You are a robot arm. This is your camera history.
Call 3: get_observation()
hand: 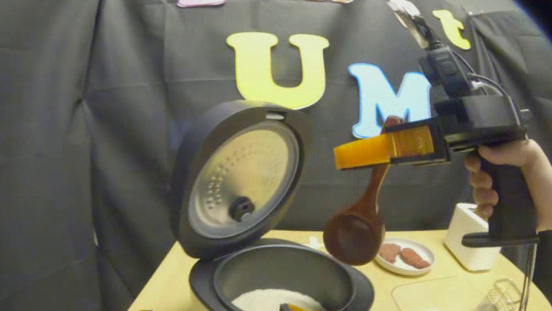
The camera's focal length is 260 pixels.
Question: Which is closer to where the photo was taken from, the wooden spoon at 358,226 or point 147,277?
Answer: the wooden spoon at 358,226

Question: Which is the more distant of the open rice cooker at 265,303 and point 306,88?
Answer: point 306,88

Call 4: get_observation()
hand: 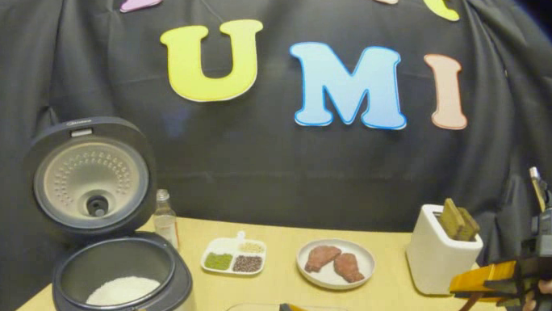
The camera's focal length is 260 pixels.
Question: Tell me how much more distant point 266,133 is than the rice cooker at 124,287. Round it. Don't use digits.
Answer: forty-five centimetres

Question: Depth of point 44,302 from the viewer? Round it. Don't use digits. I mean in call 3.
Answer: forty-two centimetres

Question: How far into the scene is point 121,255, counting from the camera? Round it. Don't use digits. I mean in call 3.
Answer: eighty-five centimetres

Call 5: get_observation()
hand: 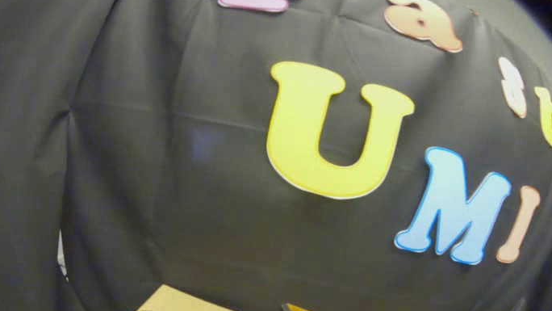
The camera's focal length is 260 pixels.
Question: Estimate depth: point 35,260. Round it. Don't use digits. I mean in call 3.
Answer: forty-four centimetres

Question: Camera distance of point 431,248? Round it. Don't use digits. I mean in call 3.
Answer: seventy-seven centimetres

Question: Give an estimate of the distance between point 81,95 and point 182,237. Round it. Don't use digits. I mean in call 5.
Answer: fifty-seven centimetres

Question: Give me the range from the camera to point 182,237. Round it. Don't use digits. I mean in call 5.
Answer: sixty-four centimetres

